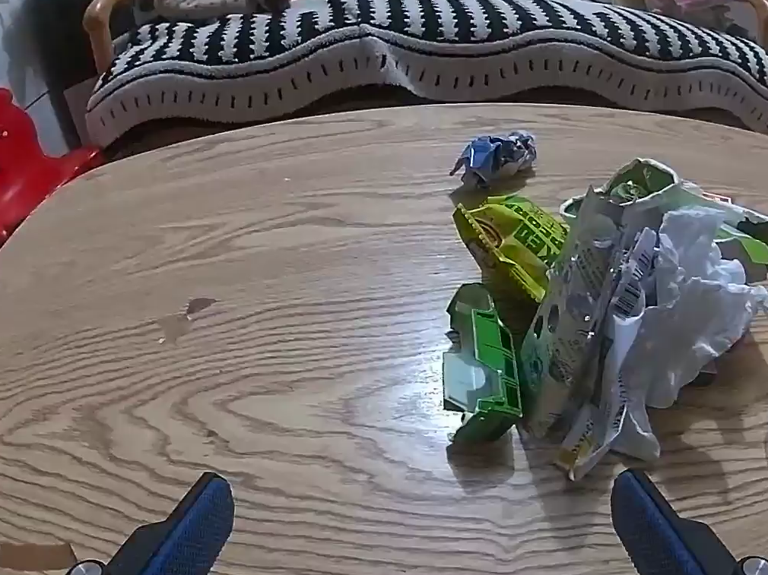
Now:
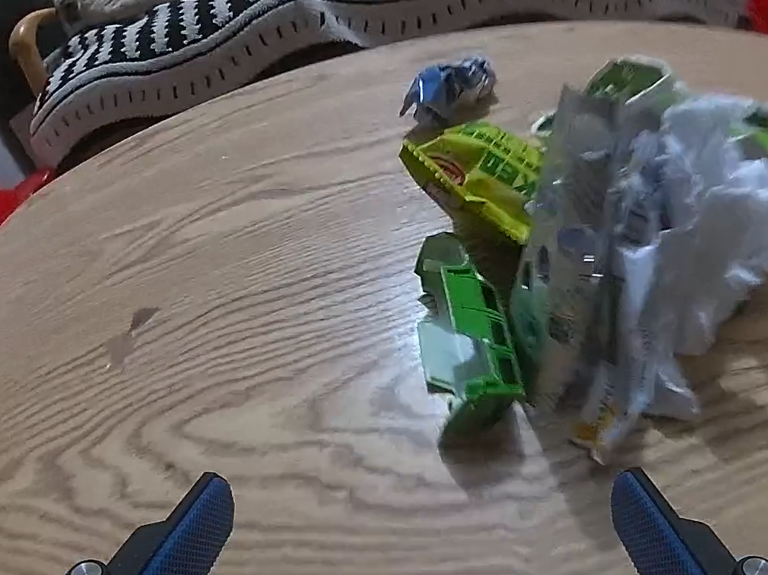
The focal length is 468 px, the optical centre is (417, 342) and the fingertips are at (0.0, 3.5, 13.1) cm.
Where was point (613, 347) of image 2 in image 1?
[597, 392]
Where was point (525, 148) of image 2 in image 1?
[552, 225]
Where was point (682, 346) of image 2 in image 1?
[652, 400]
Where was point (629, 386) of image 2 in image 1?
[606, 425]
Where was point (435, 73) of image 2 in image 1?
[486, 143]
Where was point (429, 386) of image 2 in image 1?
[445, 404]
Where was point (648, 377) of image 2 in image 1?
[622, 420]
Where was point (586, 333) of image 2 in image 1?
[578, 377]
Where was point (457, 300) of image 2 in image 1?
[480, 337]
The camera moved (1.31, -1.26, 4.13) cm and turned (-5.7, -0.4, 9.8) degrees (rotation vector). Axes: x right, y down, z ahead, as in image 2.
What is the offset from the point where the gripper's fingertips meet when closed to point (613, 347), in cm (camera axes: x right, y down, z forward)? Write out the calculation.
Same point in image 1: (597, 392)
Lens distortion: small
Corrected for the turn = (597, 392) rotated by (5.7, 0.4, -9.8) degrees = (602, 314)
Shift in y = 314 − 347 = -33 px
Pixels from centre = 314 − 342 = -28 px
Depth = (focal length × move down − pixels from centre × move ahead) ÷ shift = (468 × (-1.26) − (-28) × 4.13) ÷ (-33) = (-589.68 − (-115.64)) ÷ (-33) = -474.04 ÷ (-33) = 14.4 cm
Right of the camera ≈ 6.4 cm
Down from the camera ≈ 0.2 cm
Offset = (right, down, depth) − fingertips = (6.4, 0.2, 14.4) − (0.0, 3.5, 13.1) = (6.4, -3.3, 1.3) cm
Would closing now pinch that exact spot? no
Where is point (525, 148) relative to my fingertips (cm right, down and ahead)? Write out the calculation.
Same point in image 1: (552, 225)
Lens distortion: too large to triangulate
Depth by eye ≈ 19.1 cm
Right of the camera ≈ 4.8 cm
Down from the camera ≈ -8.6 cm
Offset = (right, down, depth) − fingertips = (4.8, -8.6, 19.1) − (0.0, 3.5, 13.1) = (4.8, -12.1, 6.0) cm
Would closing now pinch that exact spot? no
